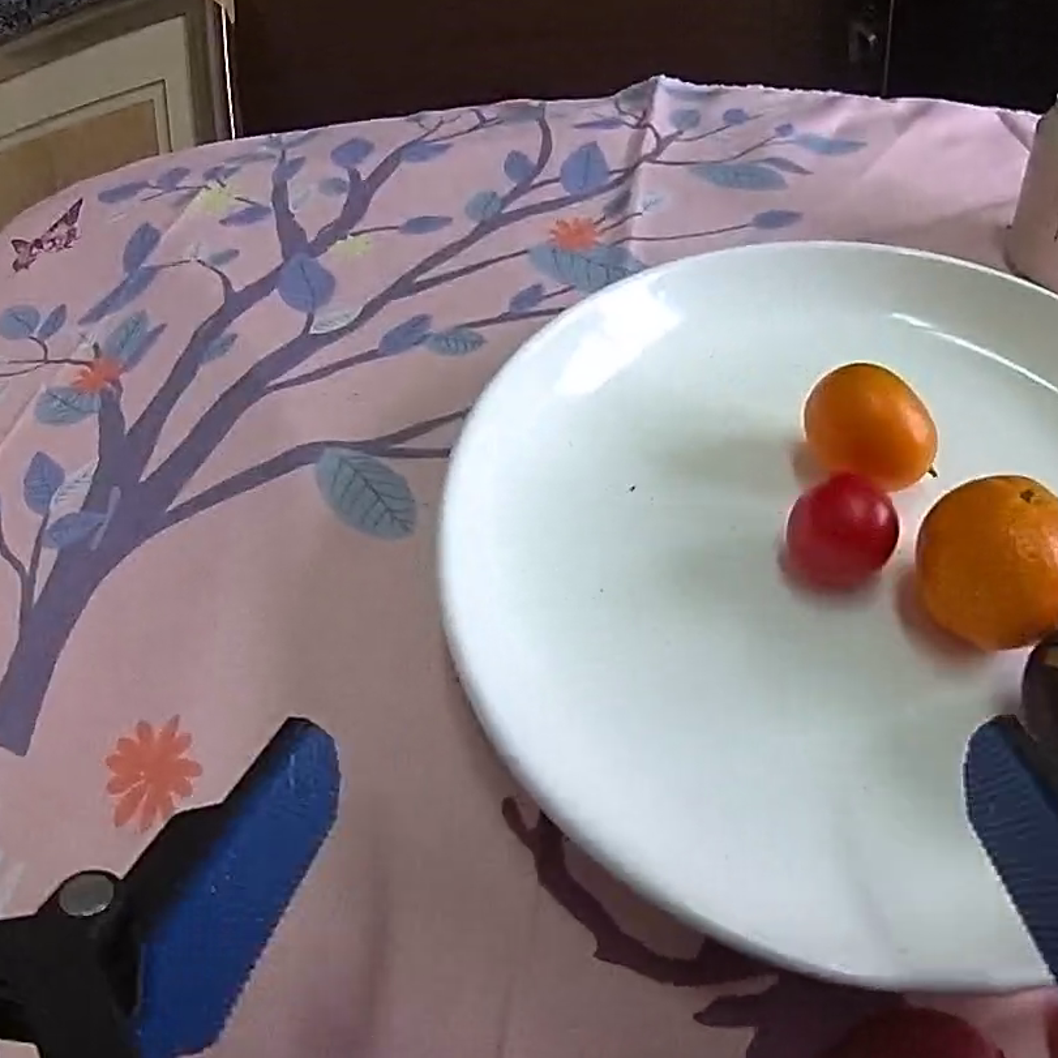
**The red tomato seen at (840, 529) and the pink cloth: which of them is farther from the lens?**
The pink cloth

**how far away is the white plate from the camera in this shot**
0.183 m

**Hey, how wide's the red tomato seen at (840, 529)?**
0.032 m

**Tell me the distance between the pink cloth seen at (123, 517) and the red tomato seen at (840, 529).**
0.233 m

